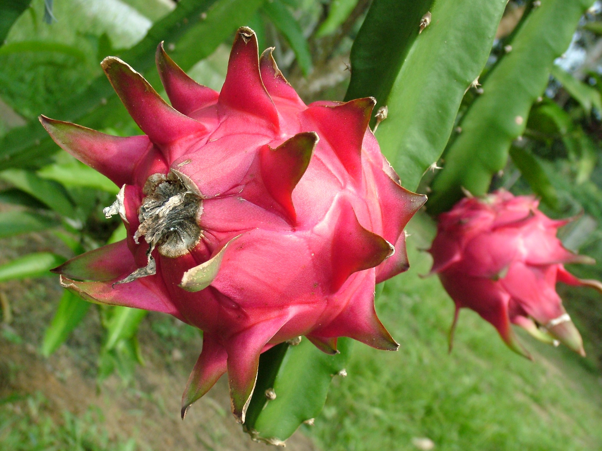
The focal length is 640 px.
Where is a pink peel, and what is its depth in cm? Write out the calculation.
Pixel: (245, 207)
Endpoints: (43, 117), (395, 343)
Span in the image = √((395 - 43)² + (343 - 117)²) = 418 px
Actual span ≈ 13.5 cm
Distance = focal length × actual span / span in the image = 640 × 13.5 / 418 = 20.7 cm
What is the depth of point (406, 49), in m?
0.285
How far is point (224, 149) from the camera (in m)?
0.204
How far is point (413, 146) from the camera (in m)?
0.293
